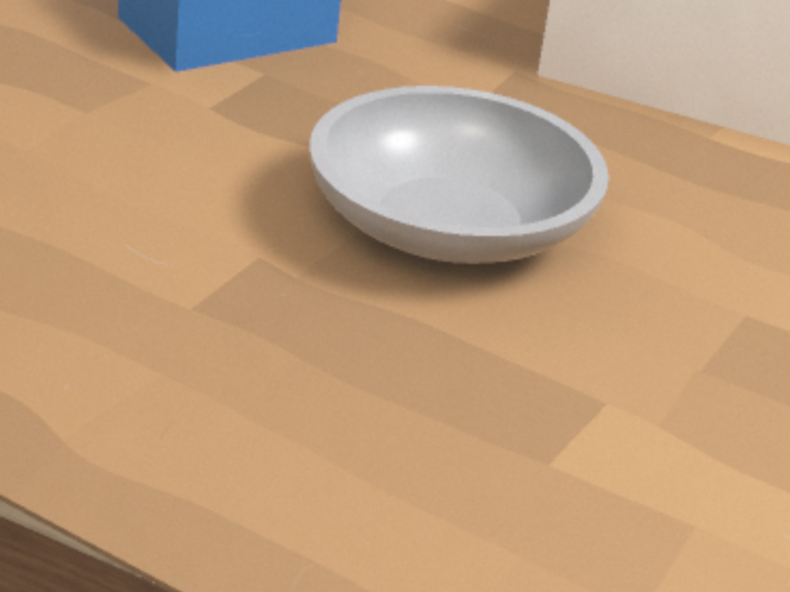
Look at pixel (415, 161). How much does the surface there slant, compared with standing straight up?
59 deg
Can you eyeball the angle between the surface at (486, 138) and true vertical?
43 deg
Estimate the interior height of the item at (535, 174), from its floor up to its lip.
2.0 cm
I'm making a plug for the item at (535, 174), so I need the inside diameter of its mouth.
7.9 cm
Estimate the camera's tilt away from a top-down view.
56 deg
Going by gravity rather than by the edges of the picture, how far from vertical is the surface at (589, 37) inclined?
0 deg
